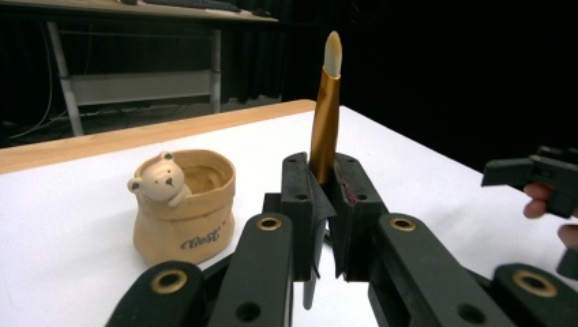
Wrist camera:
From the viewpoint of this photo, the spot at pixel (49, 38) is 126 cm away.
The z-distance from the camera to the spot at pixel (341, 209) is 8 cm.
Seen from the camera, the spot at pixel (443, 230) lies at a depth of 34 cm.
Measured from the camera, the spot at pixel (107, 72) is 147 cm away.
